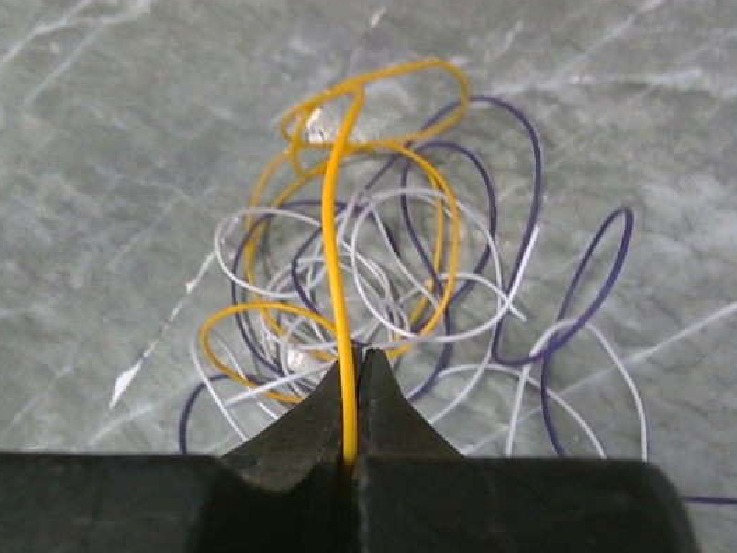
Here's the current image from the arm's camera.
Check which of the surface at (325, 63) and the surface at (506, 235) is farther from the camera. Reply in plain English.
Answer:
Between the surface at (506, 235) and the surface at (325, 63), the one that lies farther from the camera is the surface at (325, 63).
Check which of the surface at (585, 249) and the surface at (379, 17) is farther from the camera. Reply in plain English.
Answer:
Between the surface at (379, 17) and the surface at (585, 249), the one that lies farther from the camera is the surface at (379, 17).
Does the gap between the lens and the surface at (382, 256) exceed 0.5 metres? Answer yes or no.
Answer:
No.
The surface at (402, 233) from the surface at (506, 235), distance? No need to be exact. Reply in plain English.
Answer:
The distance separating the surface at (402, 233) and the surface at (506, 235) is roughly 0.04 metres.
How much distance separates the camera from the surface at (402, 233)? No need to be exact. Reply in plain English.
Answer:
The surface at (402, 233) is at a depth of 0.22 metres.
